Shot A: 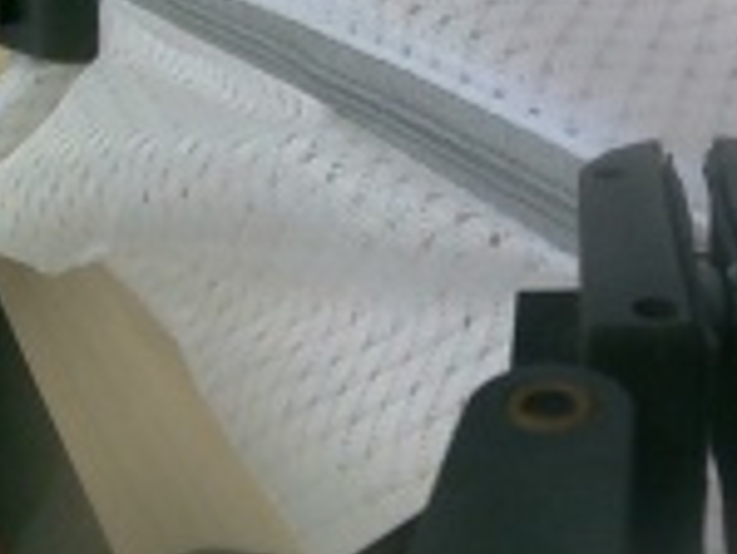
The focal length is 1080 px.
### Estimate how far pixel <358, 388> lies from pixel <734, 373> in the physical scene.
126 mm

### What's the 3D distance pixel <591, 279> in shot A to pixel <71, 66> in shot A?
209 mm

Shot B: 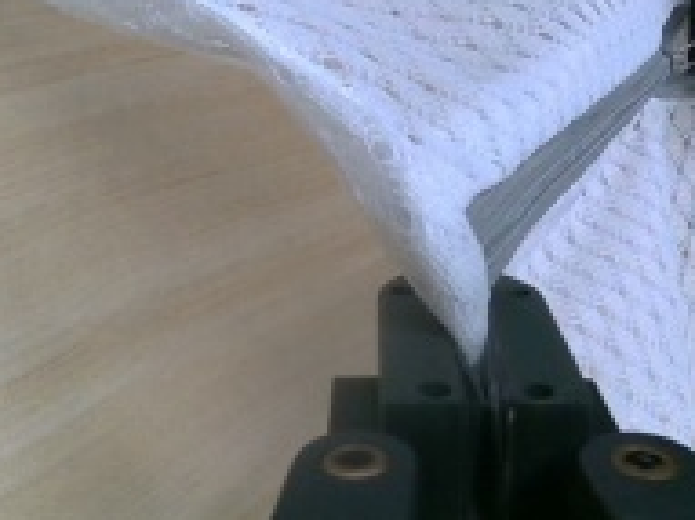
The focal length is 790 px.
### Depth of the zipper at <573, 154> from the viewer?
154 mm

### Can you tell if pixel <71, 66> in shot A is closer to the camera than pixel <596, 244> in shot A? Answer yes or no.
no

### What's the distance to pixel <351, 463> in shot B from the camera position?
72 mm

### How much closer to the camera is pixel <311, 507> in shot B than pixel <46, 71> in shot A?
202 mm

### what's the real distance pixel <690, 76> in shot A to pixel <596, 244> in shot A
92 mm

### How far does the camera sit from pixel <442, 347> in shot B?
91 mm

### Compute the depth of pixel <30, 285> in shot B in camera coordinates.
127 mm

